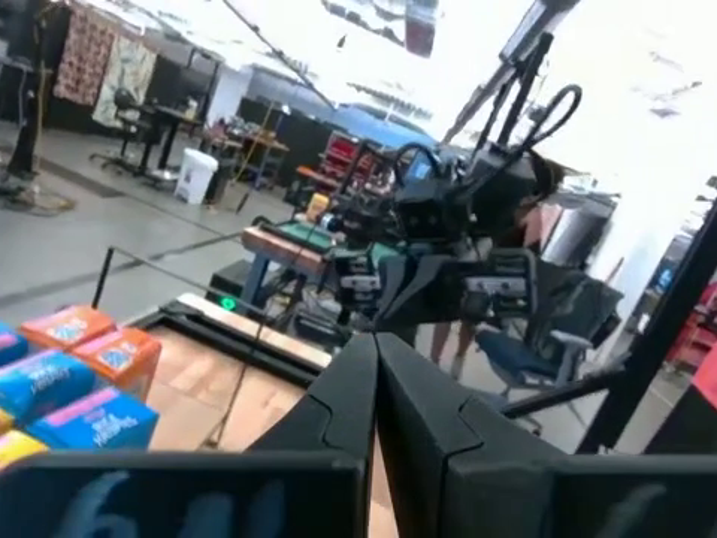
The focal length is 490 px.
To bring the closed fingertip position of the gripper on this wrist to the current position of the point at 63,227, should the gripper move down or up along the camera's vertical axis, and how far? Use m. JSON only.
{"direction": "up", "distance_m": 0.334}

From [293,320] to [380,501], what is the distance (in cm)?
223.4

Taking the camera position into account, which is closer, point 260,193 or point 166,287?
point 166,287

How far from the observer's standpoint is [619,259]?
454.3 centimetres

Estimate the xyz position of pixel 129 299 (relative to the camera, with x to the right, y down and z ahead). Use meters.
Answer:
(-1.377, 0.184, 2.820)

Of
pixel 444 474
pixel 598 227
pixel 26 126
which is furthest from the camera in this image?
pixel 598 227

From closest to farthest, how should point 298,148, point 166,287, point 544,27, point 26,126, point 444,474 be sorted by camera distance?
point 444,474
point 544,27
point 166,287
point 26,126
point 298,148

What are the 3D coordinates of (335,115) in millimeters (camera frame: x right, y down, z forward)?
(-257, -1628, 5152)

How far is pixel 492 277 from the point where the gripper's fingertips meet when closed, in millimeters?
314

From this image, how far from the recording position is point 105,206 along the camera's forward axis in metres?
4.50

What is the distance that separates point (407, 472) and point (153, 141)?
6.12m

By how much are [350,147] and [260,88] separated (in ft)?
3.88

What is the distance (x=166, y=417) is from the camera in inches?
20.32

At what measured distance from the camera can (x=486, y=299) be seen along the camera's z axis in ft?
1.34

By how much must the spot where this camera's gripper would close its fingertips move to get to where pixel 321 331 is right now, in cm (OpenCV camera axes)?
(-22.2, 34.0, 268.8)

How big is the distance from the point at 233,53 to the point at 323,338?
3.82 m

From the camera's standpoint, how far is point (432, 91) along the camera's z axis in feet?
16.18

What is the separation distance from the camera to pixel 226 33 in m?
5.13

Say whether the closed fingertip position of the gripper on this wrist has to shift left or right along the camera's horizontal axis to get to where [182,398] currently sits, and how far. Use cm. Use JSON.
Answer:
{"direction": "left", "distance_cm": 21.4}

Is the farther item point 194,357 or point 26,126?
point 26,126

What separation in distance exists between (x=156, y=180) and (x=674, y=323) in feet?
18.98

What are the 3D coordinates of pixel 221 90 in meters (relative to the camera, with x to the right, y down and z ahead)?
(-1.515, -1.967, 5.261)

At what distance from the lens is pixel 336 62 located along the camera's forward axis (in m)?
5.01

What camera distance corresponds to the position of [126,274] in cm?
316.2

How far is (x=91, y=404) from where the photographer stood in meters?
0.30

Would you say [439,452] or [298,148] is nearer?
[439,452]

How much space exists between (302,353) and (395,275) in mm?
543
